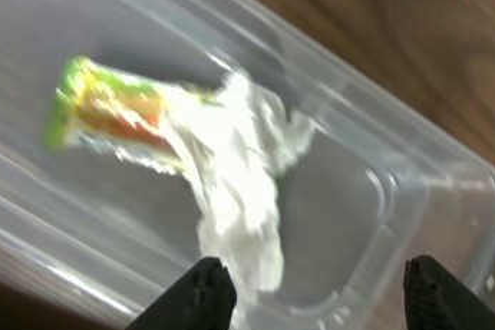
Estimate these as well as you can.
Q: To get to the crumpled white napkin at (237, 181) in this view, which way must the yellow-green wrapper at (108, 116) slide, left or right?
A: right
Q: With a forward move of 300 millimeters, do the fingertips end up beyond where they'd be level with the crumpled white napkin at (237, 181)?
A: yep
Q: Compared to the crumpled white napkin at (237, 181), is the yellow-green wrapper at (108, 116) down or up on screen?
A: up
